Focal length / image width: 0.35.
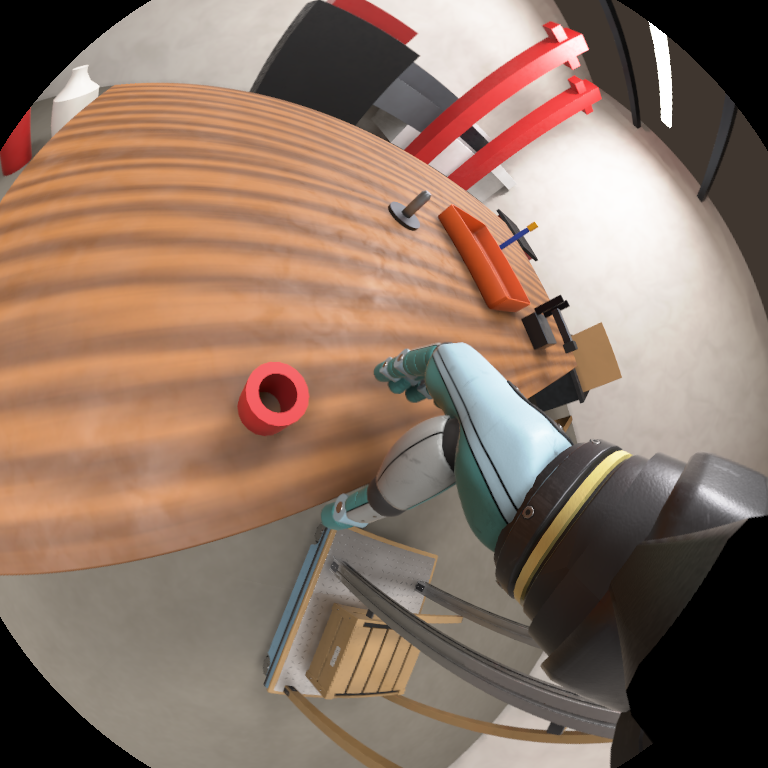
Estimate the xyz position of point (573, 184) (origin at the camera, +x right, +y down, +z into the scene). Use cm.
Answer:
(308.6, -324.8, 277.5)

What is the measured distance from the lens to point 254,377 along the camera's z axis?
6.00 inches

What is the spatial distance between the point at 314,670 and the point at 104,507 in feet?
3.19

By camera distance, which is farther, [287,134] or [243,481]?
[287,134]

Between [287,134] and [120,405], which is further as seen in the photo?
[287,134]

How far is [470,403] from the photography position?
95 mm

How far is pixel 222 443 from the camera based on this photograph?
0.16m

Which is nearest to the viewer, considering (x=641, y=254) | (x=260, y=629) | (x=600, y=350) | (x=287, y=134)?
(x=287, y=134)

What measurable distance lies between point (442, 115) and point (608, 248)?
299.1cm

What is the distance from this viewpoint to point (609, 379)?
5.898ft

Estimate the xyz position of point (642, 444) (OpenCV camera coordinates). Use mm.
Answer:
(3922, 918, 2698)

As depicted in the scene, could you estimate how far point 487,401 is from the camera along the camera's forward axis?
0.09m

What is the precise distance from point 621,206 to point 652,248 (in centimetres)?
80.1

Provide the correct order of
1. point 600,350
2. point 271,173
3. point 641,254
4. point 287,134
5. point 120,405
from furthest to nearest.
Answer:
1. point 641,254
2. point 600,350
3. point 287,134
4. point 271,173
5. point 120,405

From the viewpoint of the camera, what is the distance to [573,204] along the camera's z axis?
2.90 m

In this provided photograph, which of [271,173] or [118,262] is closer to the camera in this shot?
[118,262]

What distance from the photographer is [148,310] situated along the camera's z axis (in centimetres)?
14.7

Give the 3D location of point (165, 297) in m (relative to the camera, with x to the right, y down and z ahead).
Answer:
(-0.174, -0.069, 0.158)

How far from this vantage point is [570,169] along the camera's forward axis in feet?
8.87

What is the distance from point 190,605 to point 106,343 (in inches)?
39.62

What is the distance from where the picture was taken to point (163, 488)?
0.12m

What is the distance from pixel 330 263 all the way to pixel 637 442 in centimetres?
475.1

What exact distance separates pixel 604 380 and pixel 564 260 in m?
2.58
